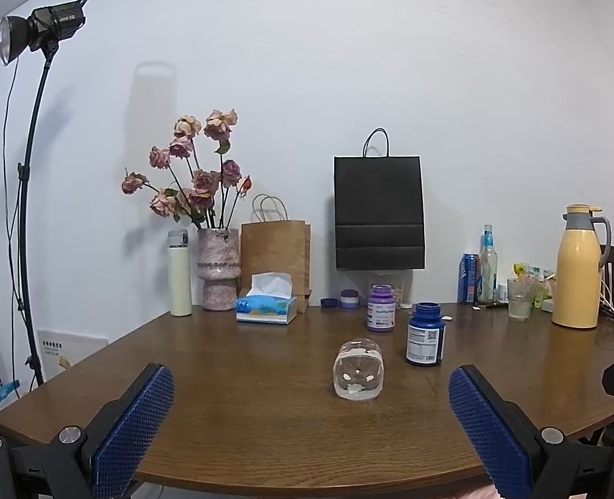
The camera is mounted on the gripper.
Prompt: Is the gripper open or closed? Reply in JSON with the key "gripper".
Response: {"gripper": "open"}

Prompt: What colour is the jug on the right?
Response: The jug is yellow.

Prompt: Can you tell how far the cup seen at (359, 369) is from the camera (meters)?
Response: about 0.380 metres

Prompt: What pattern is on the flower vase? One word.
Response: Marbled

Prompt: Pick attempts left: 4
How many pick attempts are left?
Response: 4 attempts left

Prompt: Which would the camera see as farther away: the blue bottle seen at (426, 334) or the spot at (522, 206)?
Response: the spot at (522, 206)

